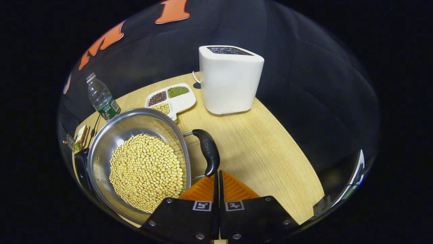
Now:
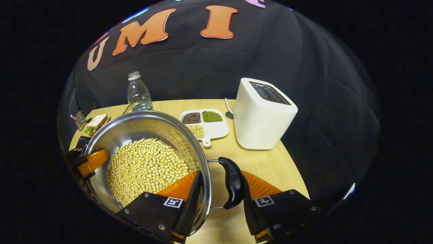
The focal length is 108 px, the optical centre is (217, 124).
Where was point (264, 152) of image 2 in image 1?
[240, 115]
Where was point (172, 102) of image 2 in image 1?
[140, 90]
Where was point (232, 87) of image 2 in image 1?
[195, 59]
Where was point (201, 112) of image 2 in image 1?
[166, 90]
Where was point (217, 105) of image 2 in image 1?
[184, 79]
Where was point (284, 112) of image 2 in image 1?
[249, 63]
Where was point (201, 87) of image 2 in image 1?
[165, 69]
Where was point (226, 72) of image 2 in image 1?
[187, 48]
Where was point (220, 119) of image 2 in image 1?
[186, 91]
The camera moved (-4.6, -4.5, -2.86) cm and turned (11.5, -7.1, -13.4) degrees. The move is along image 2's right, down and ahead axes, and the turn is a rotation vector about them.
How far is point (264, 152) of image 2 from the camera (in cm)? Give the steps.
Match in image 1: (240, 115)
Lens distortion: too large to triangulate
Depth ≈ 28.4 cm
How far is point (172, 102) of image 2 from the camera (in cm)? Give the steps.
Match in image 1: (140, 90)
Lens distortion: too large to triangulate
Depth ≈ 49.2 cm
